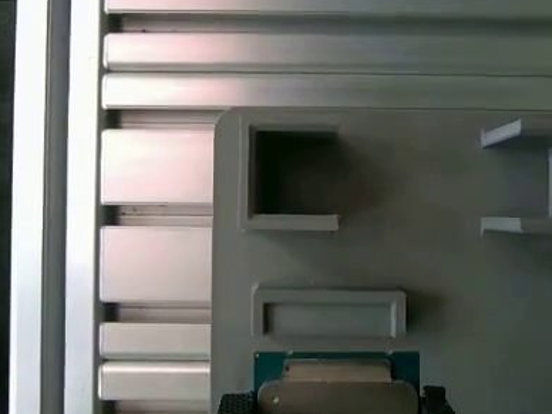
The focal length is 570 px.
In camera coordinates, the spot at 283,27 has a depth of 0.234 m.
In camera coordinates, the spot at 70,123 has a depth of 0.237 m.
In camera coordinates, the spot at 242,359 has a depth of 0.227 m.
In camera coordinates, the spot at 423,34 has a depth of 0.231 m.
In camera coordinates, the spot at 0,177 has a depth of 1.105 m.
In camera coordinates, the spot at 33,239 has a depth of 0.237 m.
